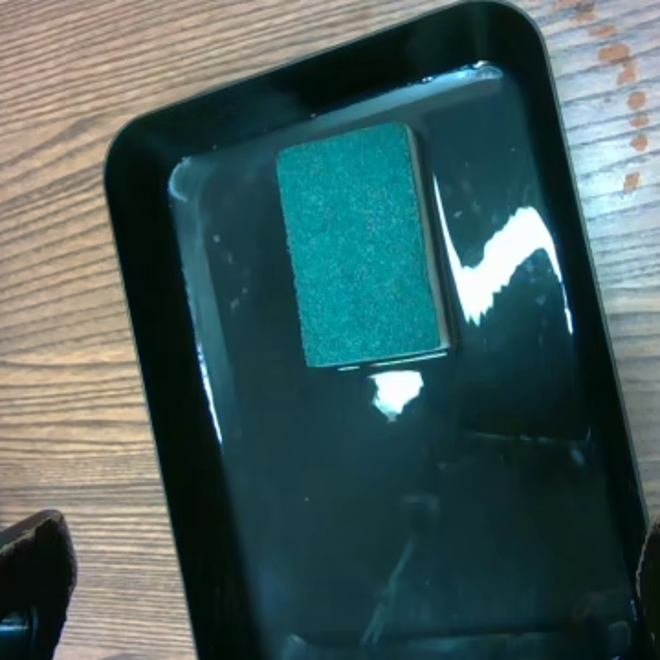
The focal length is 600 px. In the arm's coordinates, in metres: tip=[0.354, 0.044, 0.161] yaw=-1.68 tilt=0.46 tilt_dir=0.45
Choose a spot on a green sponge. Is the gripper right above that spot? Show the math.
Green sponge: pixel (349, 182)
Where the gripper would land: (456, 392)
Error right in the picture ≈ -0.040 m
Error up in the picture ≈ 0.086 m
Picture right, in the arm's axes = (cos(yaw), sin(yaw)) = (cos(-1.68), sin(-1.68)) = (-0.109, -0.994)
Picture up, in the arm's axes = (-sin(yaw), cos(yaw)) = (0.994, -0.109)
Move = error right · picture right + error up · picture up = -0.040 · (-0.109, -0.994) + 0.086 · (0.994, -0.109) = (0.090, 0.030) m
Goal = tip + move = (0.354, 0.044) + (0.090, 0.030) = (0.444, 0.074) m
Distance to move = √(0.090² + 0.030²) = 0.095 m
Lined up (within 0.02 m)? 0.095 ≥ 0.02, so no
